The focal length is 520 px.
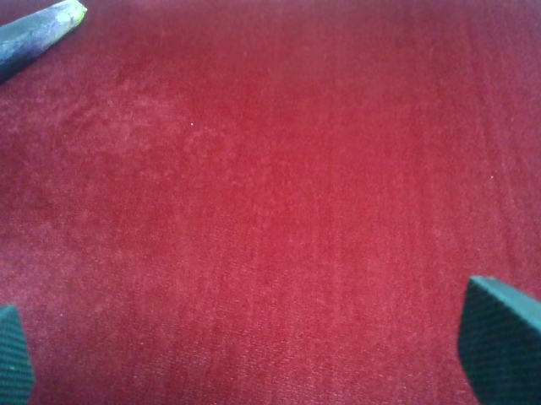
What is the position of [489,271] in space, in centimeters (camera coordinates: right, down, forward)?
(16.3, 4.4, 39.9)

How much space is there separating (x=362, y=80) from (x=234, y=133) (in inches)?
5.48

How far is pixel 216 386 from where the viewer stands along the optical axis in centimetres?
36.0

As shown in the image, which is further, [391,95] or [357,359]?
[391,95]

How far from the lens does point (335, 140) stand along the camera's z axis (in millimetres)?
472

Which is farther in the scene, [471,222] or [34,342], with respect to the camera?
[471,222]

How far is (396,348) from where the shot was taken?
1.212 ft

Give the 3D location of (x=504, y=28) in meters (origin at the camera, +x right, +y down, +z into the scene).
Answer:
(0.238, -0.193, 0.546)

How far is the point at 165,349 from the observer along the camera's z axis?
1.231 feet

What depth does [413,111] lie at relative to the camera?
1.599 feet

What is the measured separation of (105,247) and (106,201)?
0.150 feet

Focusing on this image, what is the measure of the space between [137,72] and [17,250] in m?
0.215

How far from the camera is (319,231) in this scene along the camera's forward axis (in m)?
0.423

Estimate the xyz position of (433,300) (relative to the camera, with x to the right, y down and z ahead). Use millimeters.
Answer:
(117, 65, 388)

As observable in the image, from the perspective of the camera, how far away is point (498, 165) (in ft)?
1.480

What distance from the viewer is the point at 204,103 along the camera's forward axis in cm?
50.3

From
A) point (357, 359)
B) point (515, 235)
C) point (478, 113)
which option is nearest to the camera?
point (357, 359)

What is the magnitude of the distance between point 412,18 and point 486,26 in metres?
0.076

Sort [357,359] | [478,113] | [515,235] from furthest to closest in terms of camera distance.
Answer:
[478,113] → [515,235] → [357,359]

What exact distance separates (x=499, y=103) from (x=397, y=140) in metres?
0.107

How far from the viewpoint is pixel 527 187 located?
17.26 inches

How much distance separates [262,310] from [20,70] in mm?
363

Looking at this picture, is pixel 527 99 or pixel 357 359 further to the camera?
pixel 527 99
